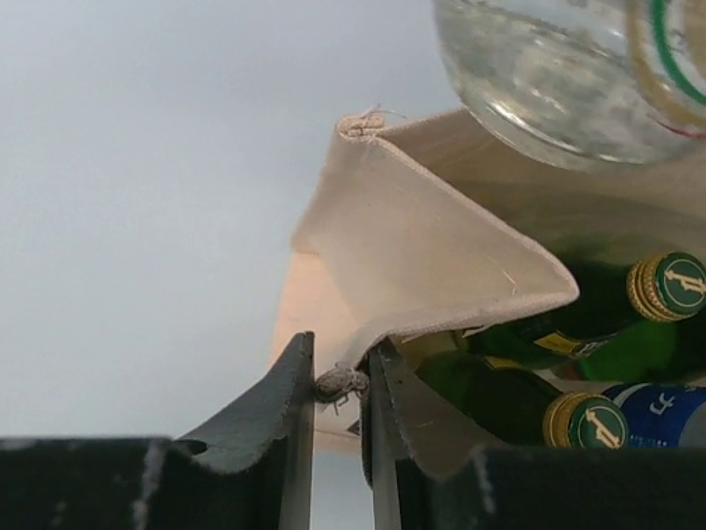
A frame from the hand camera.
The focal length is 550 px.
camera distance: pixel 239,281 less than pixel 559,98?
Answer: No.
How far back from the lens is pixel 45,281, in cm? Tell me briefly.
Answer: The photo places pixel 45,281 at a depth of 34.6 centimeters.
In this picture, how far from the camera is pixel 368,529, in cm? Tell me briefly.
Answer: The camera sees pixel 368,529 at a depth of 35.0 centimeters.
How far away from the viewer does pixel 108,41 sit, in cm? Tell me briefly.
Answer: Pixel 108,41 sits 38.4 centimeters from the camera.
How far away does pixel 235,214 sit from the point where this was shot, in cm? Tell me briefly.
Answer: The photo places pixel 235,214 at a depth of 37.6 centimeters.
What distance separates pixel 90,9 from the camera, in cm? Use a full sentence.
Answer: The estimated depth of pixel 90,9 from the camera is 38.7 centimeters.
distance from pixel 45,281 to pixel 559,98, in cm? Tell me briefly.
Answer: distance from pixel 45,281 to pixel 559,98 is roughly 33.9 centimeters
